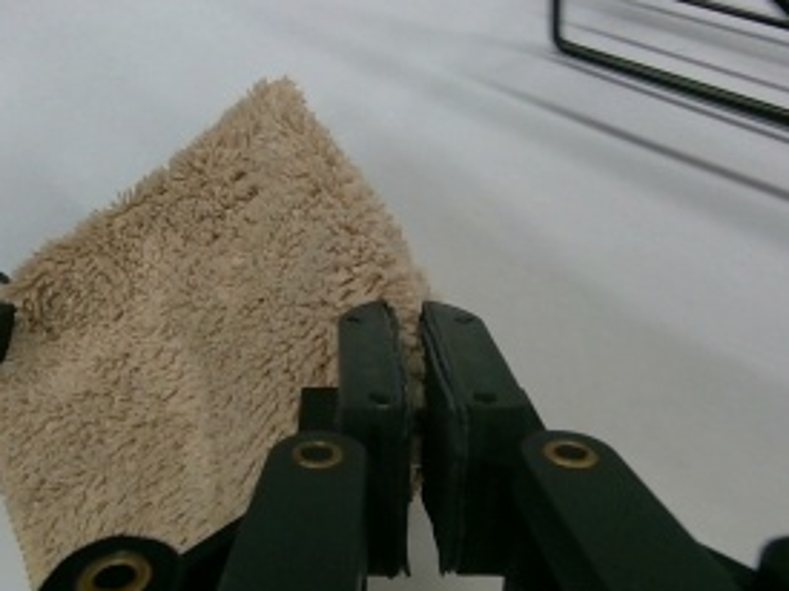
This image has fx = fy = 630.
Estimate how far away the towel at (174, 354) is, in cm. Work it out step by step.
True span ≈ 12.6 cm
Opposite edges: (0, 487), (377, 201)
Span in the image = sqrt((377 - 0)^2 + (487 - 201)^2) = 473 px
Depth = focal length * true span / span in the image = 630 * 12.6 / 473 = 16.8 cm
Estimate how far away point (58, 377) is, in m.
0.173
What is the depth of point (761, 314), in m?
0.167
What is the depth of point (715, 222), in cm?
18.2
